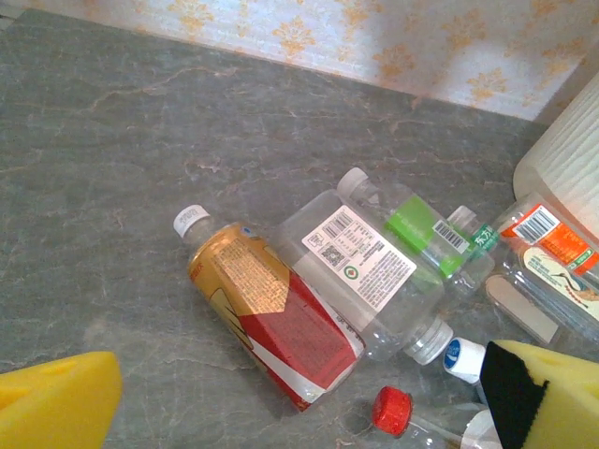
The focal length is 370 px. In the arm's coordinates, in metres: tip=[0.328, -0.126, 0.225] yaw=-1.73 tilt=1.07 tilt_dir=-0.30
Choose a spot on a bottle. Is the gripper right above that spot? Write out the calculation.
Bottle: pixel (306, 348)
Going straight down, the gripper lands at: (235, 435)
Gap right in the image ≈ 0.038 m
Gap up in the image ≈ 0.048 m
Image right, in the arm's axes = (cos(yaw), sin(yaw)) = (cos(-1.73), sin(-1.73)) = (-0.159, -0.987)
Image up, in the arm's axes = (-sin(yaw), cos(yaw)) = (0.987, -0.159)
Move = gap right × image right + gap up × image up = 0.038 × (-0.159, -0.987) + 0.048 × (0.987, -0.159) = (0.041, -0.045) m
Target = tip + move = (0.328, -0.126) + (0.041, -0.045) = (0.369, -0.171) m
Distance to move = √(0.041² + (-0.045)²) = 0.061 m
Lined up (within 0.02 m)? 0.061 ≥ 0.02, so no
